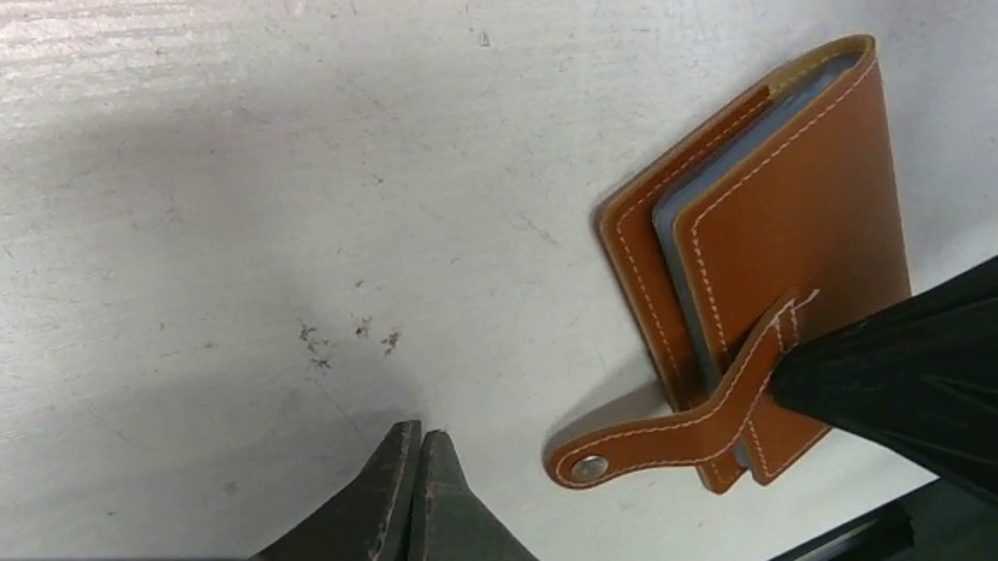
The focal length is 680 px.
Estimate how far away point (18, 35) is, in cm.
10.6
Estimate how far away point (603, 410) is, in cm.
18.1
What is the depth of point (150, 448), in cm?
13.4
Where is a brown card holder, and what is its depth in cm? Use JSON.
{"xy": [785, 246], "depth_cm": 16.4}
